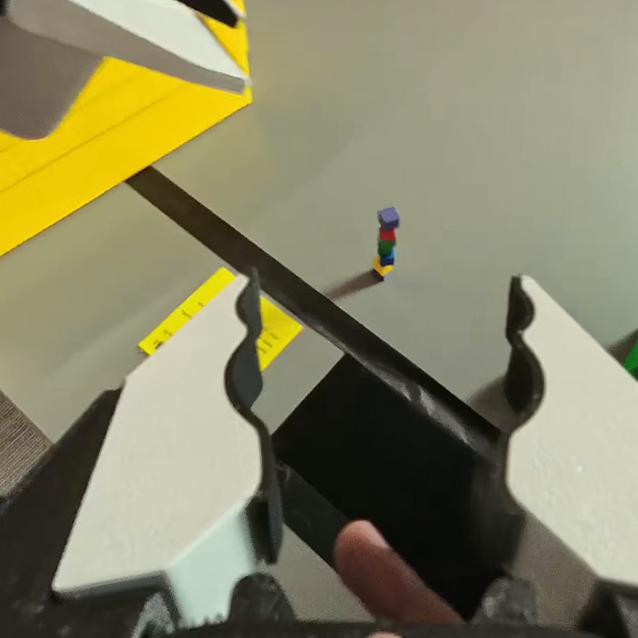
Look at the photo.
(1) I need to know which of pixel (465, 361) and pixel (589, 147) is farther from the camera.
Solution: pixel (589, 147)
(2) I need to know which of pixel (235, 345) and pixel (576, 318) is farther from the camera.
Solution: pixel (576, 318)
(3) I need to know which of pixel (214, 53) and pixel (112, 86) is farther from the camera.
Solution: pixel (112, 86)
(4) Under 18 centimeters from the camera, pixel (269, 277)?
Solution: no
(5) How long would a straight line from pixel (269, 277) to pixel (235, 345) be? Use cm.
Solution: ~26.7 centimeters
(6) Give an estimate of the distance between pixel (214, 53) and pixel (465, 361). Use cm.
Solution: ~23.9 centimeters
